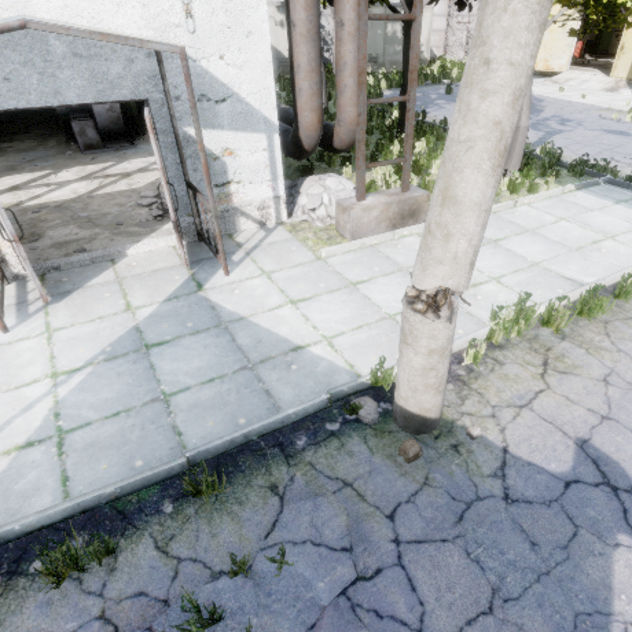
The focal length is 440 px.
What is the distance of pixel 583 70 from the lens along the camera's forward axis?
25.1m

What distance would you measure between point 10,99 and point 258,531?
249 inches

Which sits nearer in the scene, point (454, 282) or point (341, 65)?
point (454, 282)

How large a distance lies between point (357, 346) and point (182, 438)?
7.48 ft

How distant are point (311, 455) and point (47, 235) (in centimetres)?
692

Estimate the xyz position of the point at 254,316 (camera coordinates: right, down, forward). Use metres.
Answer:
(-0.81, 0.03, 6.18)

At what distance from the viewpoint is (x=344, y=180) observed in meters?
9.39

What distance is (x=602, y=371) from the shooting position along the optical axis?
4.85m

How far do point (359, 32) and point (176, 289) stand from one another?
462 cm

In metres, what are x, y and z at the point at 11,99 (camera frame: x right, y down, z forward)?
(-3.89, -2.78, 6.31)

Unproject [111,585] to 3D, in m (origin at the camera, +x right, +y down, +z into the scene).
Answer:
(-1.49, 2.01, 3.33)

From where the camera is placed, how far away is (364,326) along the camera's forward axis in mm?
5856

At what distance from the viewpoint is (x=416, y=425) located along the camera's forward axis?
4197mm

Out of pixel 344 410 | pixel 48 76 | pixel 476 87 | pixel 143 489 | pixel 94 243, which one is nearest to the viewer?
pixel 476 87

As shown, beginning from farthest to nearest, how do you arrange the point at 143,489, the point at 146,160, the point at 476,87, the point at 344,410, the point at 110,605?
the point at 146,160 → the point at 344,410 → the point at 143,489 → the point at 110,605 → the point at 476,87

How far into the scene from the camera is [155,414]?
4761 millimetres

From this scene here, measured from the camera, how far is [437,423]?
4293 millimetres

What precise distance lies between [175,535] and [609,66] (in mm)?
35052

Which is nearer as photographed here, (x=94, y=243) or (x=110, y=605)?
(x=110, y=605)

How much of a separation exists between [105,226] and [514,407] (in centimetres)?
781

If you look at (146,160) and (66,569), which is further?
(146,160)

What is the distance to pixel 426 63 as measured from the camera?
94.2 feet

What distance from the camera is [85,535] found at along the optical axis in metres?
3.59
